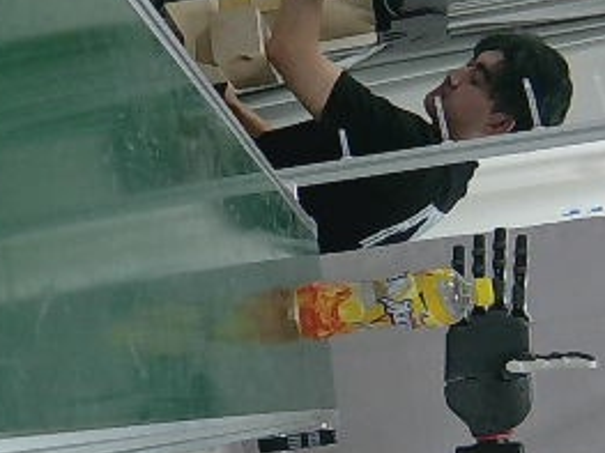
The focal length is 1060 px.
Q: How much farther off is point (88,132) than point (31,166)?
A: 9.0 cm.
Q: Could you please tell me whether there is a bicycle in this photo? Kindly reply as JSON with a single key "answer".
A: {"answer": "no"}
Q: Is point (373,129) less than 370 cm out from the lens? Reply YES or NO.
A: YES.
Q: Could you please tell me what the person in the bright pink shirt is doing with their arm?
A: The shirt is black; the arm is reaching out.
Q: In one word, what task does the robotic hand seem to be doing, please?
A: Grasping
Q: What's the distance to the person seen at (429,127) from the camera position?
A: 198.4 cm.
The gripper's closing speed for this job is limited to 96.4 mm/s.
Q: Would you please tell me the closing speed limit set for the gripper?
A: The gripper's closing speed is limited to 96.4 mm/s.
